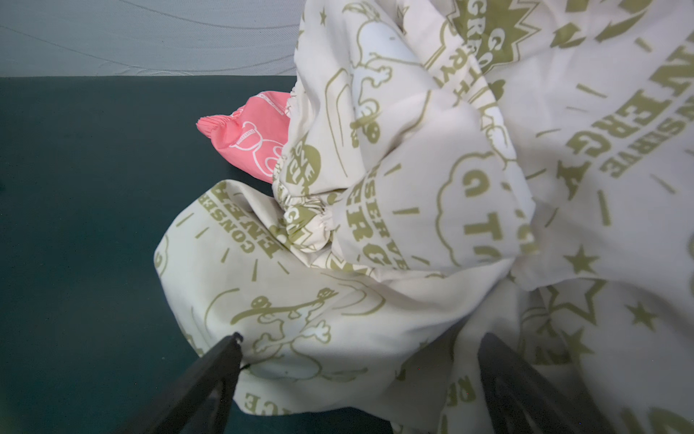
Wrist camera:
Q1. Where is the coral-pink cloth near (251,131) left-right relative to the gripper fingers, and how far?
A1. 0.093 metres left.

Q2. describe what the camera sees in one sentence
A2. Crumpled white fabric with olive-green cartoon figures, stars and lettering lies on a dark green surface, with a bit of pink fabric behind it and dark gripper fingers at the bottom edge.

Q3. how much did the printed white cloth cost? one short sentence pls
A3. Can't tell its price from the photo.

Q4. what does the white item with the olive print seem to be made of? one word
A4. Fabric

